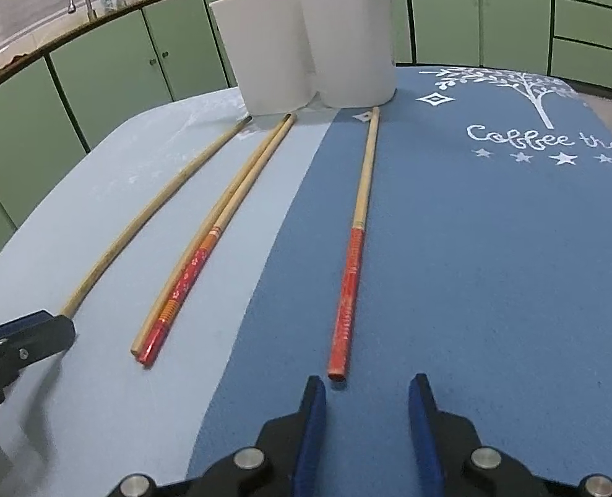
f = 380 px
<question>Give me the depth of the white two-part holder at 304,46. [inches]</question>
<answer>11.5 inches</answer>
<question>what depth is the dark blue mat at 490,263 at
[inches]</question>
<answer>6.0 inches</answer>
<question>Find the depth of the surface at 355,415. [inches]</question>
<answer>4.7 inches</answer>
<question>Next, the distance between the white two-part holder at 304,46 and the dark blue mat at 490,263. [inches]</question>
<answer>9.6 inches</answer>
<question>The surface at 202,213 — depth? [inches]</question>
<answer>9.4 inches</answer>
